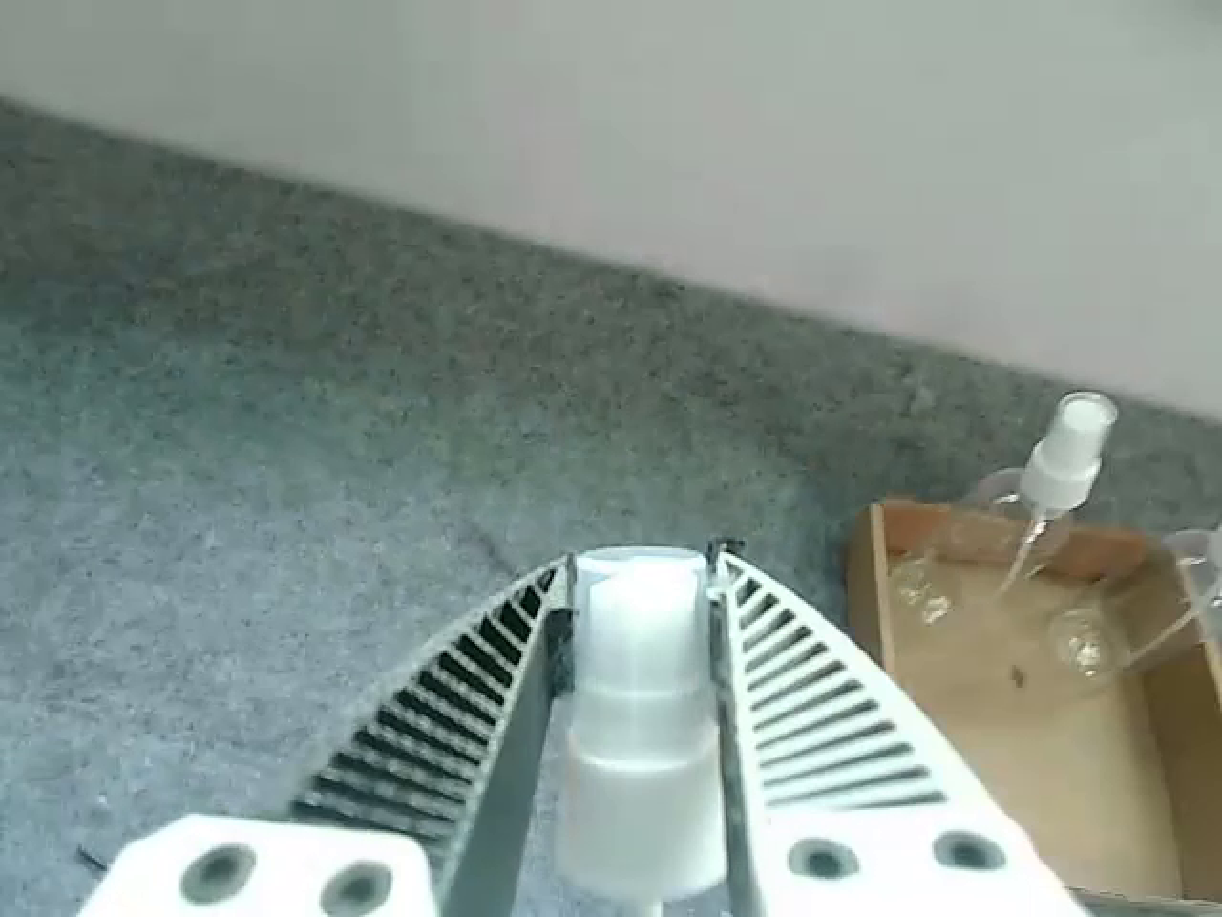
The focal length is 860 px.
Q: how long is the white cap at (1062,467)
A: The longest visible dimension of the white cap at (1062,467) is 1.8 inches.
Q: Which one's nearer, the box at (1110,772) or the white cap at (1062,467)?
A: Of the box at (1110,772) and the white cap at (1062,467), the one in front from the camera's view is the white cap.
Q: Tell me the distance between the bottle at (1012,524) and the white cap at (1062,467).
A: The white cap at (1062,467) lies at a distance from the bottle at (1012,524) of about 1.3 inches.
